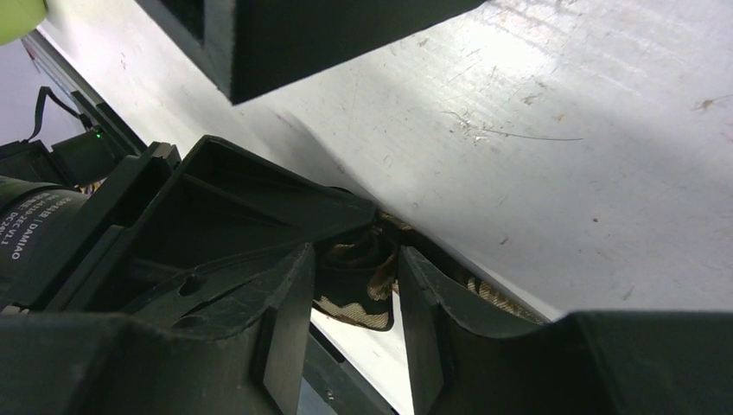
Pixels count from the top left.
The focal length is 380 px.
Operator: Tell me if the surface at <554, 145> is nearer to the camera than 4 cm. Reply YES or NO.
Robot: NO.
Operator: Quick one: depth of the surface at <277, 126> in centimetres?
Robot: 19.8 cm.
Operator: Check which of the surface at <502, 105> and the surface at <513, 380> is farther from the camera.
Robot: The surface at <502, 105>.
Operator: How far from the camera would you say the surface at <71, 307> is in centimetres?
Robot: 10.8 cm.
